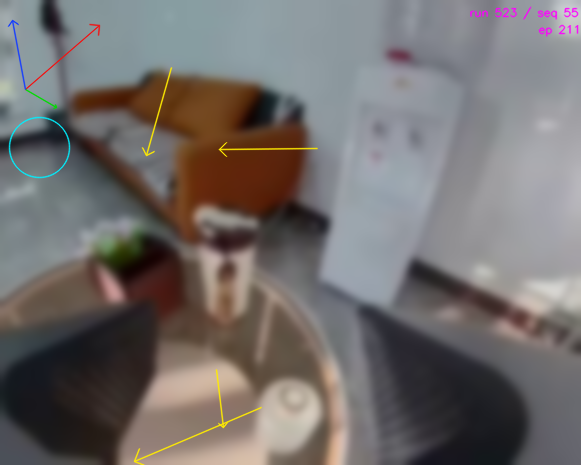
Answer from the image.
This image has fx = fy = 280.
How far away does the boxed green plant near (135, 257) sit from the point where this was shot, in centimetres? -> ~41.0 centimetres.
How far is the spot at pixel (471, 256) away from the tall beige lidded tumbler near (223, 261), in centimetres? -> ~108.3 centimetres.
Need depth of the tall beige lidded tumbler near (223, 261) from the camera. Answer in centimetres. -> ~36.9 centimetres.
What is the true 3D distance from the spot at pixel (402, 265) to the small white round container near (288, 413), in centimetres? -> ~76.3 centimetres.
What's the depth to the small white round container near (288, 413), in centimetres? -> ~29.4 centimetres.
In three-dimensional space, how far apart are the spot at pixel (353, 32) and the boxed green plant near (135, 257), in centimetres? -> ~112.4 centimetres.
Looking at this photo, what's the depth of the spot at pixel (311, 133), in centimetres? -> ~129.9 centimetres.
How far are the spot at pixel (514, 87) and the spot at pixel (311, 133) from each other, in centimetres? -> ~86.3 centimetres.
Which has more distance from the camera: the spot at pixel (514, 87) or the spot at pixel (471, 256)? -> The spot at pixel (471, 256).
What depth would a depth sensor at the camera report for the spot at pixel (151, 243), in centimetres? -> ~44.4 centimetres.
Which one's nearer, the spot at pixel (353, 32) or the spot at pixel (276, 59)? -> The spot at pixel (353, 32).
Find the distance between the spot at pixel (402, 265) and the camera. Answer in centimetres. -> ~95.4 centimetres.
